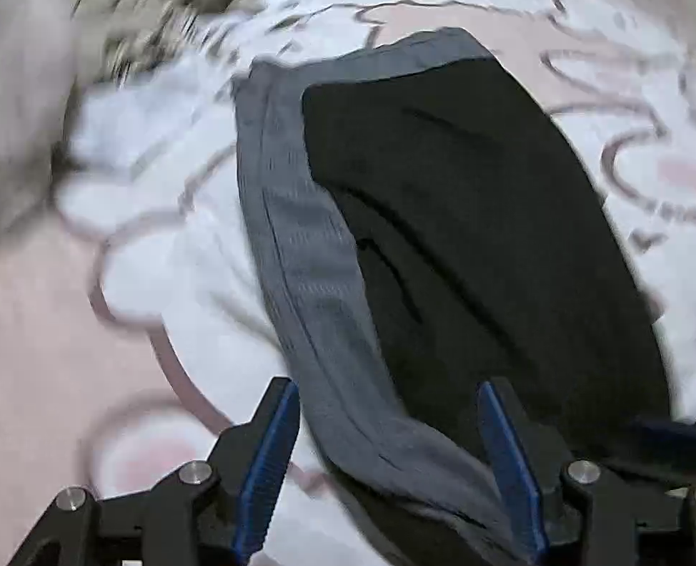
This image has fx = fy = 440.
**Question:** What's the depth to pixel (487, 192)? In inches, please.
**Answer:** roughly 11.9 inches

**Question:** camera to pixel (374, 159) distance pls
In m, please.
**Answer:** roughly 0.319 meters

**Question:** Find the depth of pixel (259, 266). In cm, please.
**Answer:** roughly 27.4 centimeters

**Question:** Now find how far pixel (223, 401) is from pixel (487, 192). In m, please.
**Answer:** roughly 0.226 meters

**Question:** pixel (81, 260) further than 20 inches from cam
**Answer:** no

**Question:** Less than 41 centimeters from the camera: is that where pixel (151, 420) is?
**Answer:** yes

